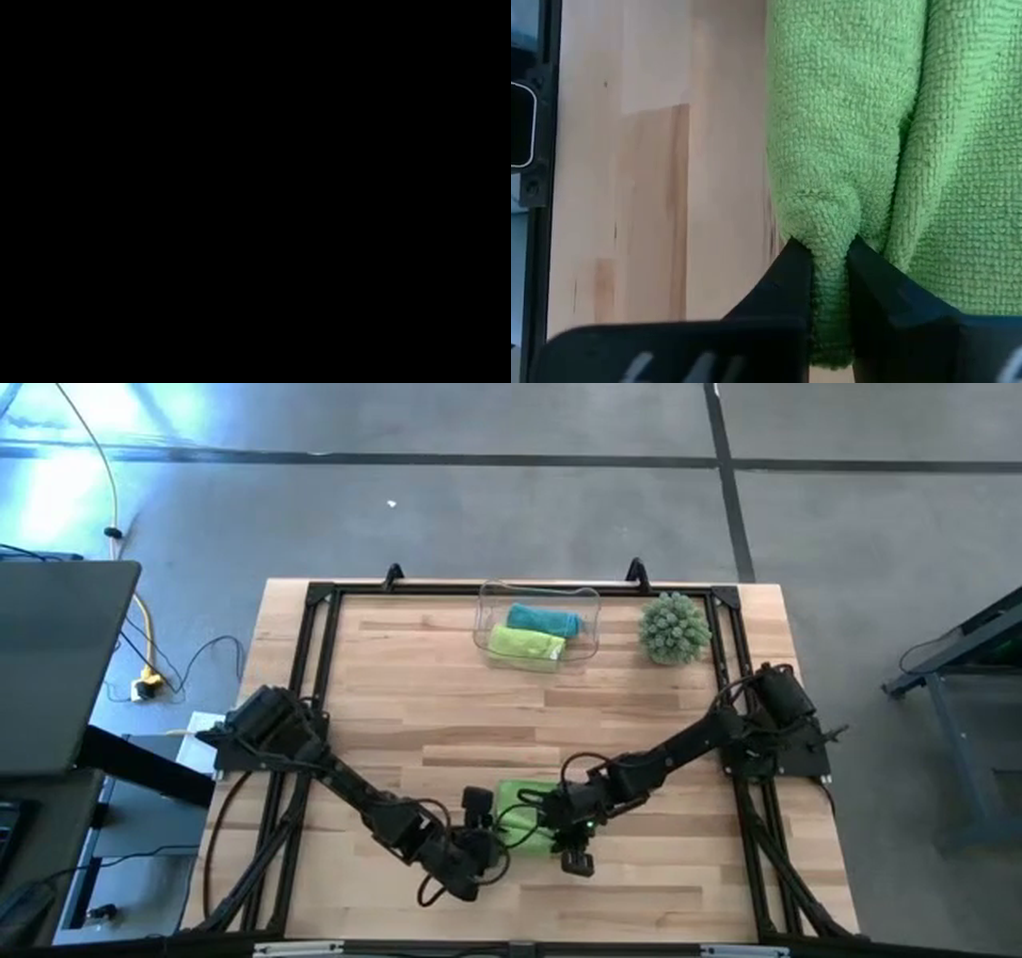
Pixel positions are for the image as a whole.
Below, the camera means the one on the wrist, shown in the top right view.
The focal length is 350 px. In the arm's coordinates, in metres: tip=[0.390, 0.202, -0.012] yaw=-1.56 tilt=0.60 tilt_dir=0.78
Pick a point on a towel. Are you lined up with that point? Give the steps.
Towel: pixel (825, 217)
Going straight down, the gripper lands at: (824, 250)
Error right in the image ~ 0.003 m
Error up in the image ~ 0.010 m
Image right, in the arm's axes = (cos(yaw), sin(yaw)) = (cos(-1.56), sin(-1.56)) = (0.011, -1.000)
Image up, in the arm's axes = (-sin(yaw), cos(yaw)) = (1.000, 0.011)
Move = error right * image right + error up * image up = 0.003 * (0.011, -1.000) + 0.010 * (1.000, 0.011) = (0.010, -0.003) m
Target = tip + move = (0.390, 0.202) + (0.010, -0.003) = (0.400, 0.199) m
Length of the move = sqrt(0.010**2 + (-0.003)**2) = 0.010 m
Lined up (within 0.02 m)? 0.010 < 0.02, so yes
